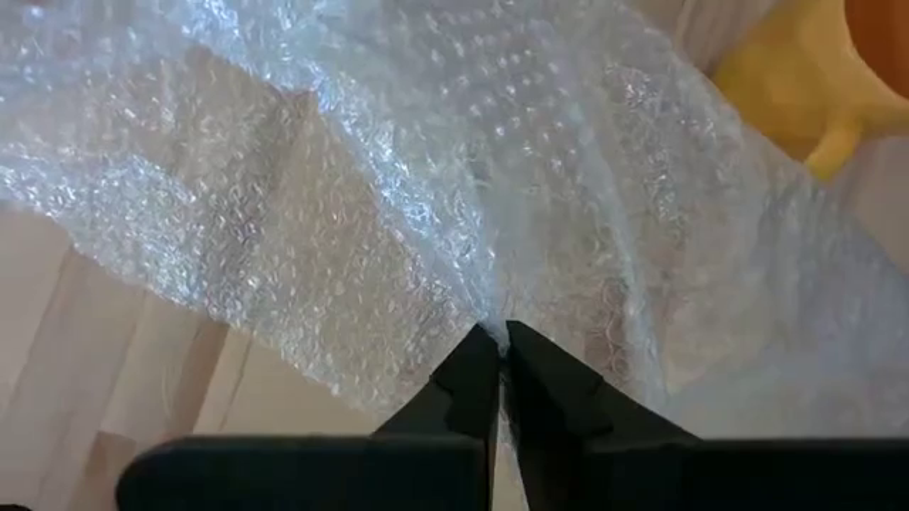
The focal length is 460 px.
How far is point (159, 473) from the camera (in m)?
0.035
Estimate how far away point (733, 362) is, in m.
0.270
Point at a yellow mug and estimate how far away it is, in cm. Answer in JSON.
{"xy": [813, 75], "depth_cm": 21.5}
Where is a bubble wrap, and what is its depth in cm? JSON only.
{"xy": [374, 172], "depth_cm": 26.0}
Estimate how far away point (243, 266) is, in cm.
25.4
